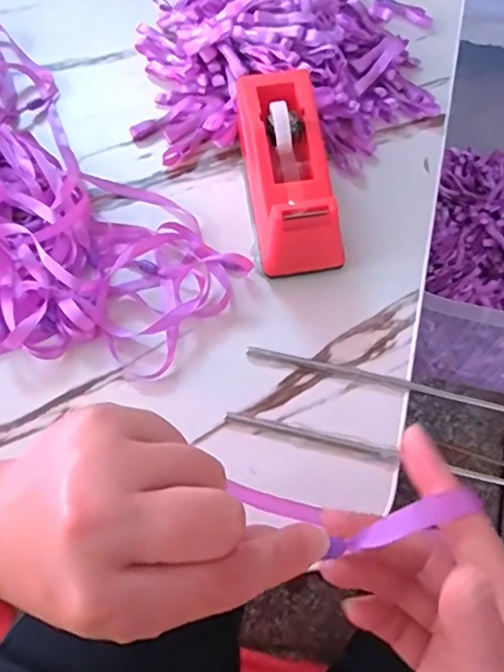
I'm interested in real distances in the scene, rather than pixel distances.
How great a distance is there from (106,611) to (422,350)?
0.636 metres

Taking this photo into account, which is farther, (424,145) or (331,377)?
(424,145)

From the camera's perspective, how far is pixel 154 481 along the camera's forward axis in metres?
0.178

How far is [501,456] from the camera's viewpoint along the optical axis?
109.4cm

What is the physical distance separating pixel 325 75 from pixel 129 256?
23.4 centimetres

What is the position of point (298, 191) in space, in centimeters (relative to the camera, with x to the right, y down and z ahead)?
(3.2, -10.0, 38.2)

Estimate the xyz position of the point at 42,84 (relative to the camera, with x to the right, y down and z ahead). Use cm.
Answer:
(-19.8, -23.7, 52.7)

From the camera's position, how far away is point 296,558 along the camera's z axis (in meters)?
0.193

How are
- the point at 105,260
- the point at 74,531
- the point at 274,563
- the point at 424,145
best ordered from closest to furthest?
the point at 74,531
the point at 274,563
the point at 105,260
the point at 424,145

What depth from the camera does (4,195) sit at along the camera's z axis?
0.434 metres

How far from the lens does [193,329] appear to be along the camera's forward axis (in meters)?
0.409

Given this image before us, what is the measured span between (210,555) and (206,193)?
0.348 meters

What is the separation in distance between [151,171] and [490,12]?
1.382m

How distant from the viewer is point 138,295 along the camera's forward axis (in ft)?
1.395

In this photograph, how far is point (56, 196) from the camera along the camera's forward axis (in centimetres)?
42.8

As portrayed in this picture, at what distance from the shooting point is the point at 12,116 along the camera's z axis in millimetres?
509

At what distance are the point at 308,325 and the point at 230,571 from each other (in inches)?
9.79

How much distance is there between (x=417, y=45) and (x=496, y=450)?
0.822 metres

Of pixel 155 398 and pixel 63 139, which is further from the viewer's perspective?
pixel 63 139

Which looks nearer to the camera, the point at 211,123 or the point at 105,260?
the point at 105,260

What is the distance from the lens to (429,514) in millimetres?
209

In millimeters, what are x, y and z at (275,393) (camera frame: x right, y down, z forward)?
(16, 39, 384)

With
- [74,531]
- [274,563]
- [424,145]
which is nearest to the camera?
[74,531]
